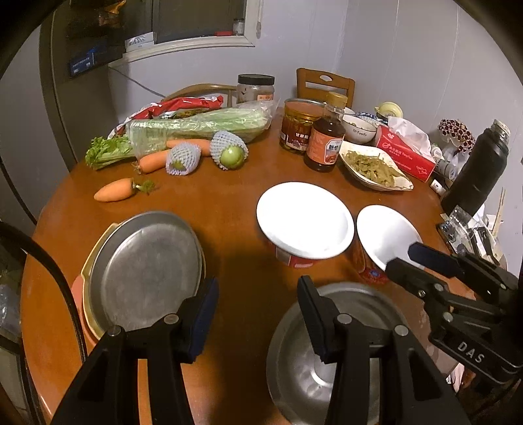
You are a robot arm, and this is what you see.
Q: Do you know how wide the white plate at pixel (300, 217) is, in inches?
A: 4.3
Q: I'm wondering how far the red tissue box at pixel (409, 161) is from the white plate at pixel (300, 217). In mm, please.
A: 409
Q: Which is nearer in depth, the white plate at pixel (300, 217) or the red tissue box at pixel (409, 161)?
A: white plate
